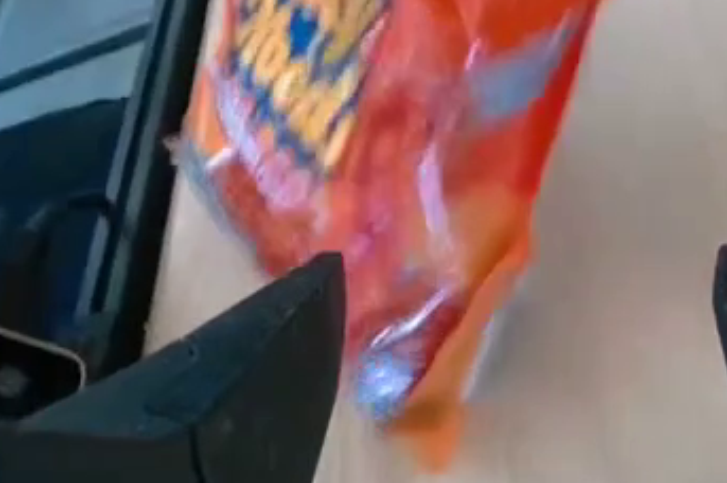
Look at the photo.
Along the gripper's pointing direction, how far is the fingertip plane from the packet seen at <382, 90>?
A) 61 mm B) 95 mm C) 40 mm D) 26 mm
C) 40 mm
lateral offset of the packet seen at <382, 90> from the gripper fingers?
A) 26 mm left B) 26 mm right
A) 26 mm left
Vertical misalignment, gripper frame, to the packet seen at <382, 90>: how much and which way?
A) 22 mm down B) 22 mm up
B) 22 mm up
